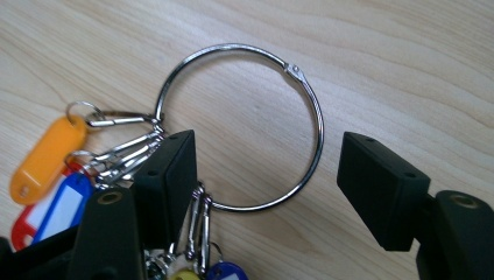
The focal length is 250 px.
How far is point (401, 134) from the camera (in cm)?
13.9
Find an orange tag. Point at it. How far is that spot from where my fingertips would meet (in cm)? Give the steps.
Where the fingertips would meet: pixel (266, 154), depth ≈ 11.2 cm
Orange tag: pixel (43, 152), depth ≈ 11.8 cm
Forward = object depth - fingertip depth = 11.8 - 11.2 = 0.6 cm
Right of the fingertips ≈ -10.4 cm
Down from the fingertips ≈ -0.1 cm
Distance = sqrt(forward^2 + right^2 + down^2) = sqrt(0.6^2 + (-10.4)^2 + (-0.1)^2) = 10.4 cm
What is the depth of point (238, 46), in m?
0.137
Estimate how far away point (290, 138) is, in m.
0.135
